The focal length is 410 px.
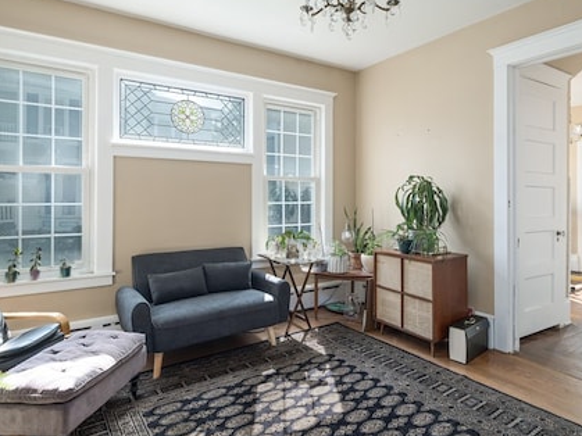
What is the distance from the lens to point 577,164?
6293mm

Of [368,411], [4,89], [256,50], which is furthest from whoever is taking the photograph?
[256,50]

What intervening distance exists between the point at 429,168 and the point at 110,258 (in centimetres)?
303

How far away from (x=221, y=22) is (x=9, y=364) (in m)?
2.98

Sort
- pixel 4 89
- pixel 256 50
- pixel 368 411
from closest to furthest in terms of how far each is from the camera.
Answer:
1. pixel 368 411
2. pixel 4 89
3. pixel 256 50

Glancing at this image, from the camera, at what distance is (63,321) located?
9.61 feet

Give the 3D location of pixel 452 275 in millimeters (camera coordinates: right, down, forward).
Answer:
(1371, 481, 3341)

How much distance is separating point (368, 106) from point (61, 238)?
339 cm

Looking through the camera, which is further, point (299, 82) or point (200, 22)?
point (299, 82)

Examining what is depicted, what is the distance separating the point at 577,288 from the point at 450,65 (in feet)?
12.4

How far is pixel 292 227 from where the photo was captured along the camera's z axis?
4667mm

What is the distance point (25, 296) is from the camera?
3385 mm

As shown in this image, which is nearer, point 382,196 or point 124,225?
point 124,225

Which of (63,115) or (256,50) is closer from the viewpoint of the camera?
(63,115)

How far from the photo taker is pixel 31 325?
3.43 m

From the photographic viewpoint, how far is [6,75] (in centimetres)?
333

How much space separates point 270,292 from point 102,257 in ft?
4.71

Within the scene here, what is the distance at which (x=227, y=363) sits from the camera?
329 cm

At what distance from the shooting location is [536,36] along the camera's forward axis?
9.52ft

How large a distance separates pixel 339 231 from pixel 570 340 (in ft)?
8.38

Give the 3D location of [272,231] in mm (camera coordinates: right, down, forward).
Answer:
(-176, 133, 4522)

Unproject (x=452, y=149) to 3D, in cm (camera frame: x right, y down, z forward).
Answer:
(153, -65, 366)

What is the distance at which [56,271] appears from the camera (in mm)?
3550
